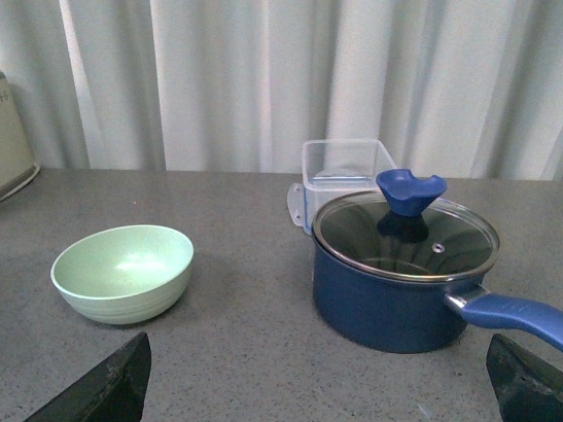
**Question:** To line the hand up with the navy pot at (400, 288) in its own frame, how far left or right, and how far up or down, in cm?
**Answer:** It's 9.0 centimetres right and 12.0 centimetres down.

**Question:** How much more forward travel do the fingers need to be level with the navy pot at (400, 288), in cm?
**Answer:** 19.3 centimetres along the approach axis.

